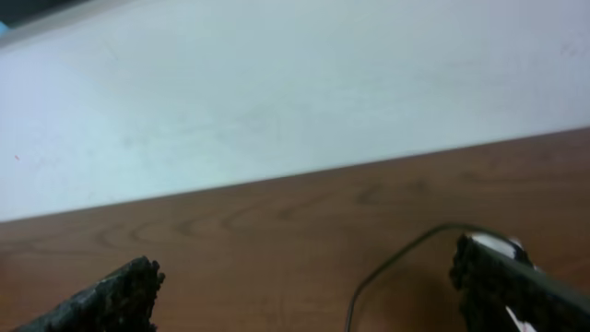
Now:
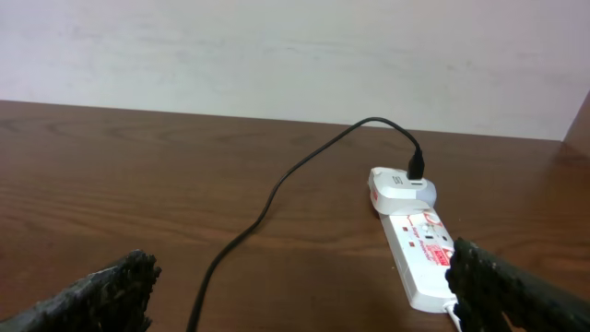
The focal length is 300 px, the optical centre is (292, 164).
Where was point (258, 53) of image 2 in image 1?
[297, 112]
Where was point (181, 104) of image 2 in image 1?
[236, 176]
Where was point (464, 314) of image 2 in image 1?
on the gripper
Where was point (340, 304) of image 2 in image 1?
out of view
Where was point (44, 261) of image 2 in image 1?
out of view
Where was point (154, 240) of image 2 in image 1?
out of view
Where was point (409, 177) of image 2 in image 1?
hidden
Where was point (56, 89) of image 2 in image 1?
[129, 189]
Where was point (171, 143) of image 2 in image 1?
[237, 231]
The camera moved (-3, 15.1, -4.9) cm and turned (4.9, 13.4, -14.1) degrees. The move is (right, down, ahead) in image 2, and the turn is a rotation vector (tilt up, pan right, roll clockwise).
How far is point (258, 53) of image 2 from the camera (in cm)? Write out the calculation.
Same point in image 1: (297, 112)
Lens distortion: small
Corrected for the turn = (297, 112) rotated by (-4.9, -13.4, 14.1) degrees = (236, 131)
Disparity in y = 131 - 53 = 78 px
Pixels from centre = 131 - 164 = -33 px
Depth = (focal length * move down - pixels from centre * move ahead) / disparity = (300 * 15.1 - (-33) * (-4.9)) / 78 = (4530 - 161.7) / 78 = 4368.3 / 78 = 56.0 cm
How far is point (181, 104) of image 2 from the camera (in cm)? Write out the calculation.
Same point in image 1: (236, 176)
Lens distortion: small
Corrected for the turn = (236, 176) rotated by (-4.9, -13.4, 14.1) degrees = (154, 179)
Disparity in y = 179 - 104 = 75 px
Pixels from centre = 179 - 164 = 15 px
Depth = (focal length * move down - pixels from centre * move ahead) / disparity = (300 * 15.1 - 15 * (-4.9)) / 75 = (4530 - (-73.5)) / 75 = 4603.5 / 75 = 61.4 cm
